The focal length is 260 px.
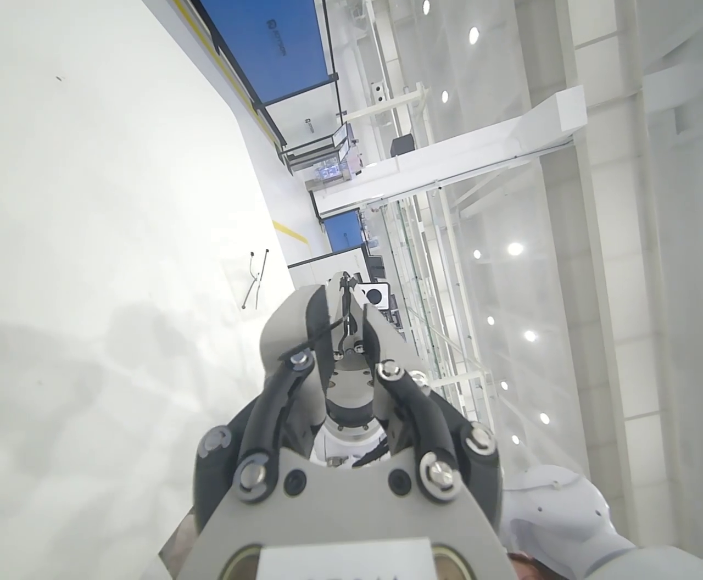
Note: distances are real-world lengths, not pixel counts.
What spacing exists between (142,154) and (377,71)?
5.748m

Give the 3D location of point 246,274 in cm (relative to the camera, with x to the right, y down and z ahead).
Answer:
(-17.1, -5.4, 41.1)

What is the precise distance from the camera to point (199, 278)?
294 millimetres

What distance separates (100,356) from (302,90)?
3.390 meters

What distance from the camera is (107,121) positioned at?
224 mm

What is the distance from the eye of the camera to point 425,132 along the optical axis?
440.9 cm

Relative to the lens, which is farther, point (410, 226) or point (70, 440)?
point (410, 226)

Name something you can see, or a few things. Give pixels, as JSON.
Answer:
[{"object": "zip tie", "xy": [345, 302]}]

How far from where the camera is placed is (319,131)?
327.6 cm

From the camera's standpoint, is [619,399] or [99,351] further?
[619,399]

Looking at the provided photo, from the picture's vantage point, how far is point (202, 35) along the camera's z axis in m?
1.767

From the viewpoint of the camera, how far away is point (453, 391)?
4.986 metres

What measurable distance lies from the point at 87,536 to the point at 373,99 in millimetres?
5863

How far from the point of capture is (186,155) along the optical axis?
0.334 meters

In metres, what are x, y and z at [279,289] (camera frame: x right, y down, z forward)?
(-0.149, -0.037, 0.529)

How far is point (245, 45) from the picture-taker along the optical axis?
1.998 metres

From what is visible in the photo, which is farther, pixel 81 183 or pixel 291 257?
pixel 291 257

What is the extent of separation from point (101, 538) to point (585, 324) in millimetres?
3973
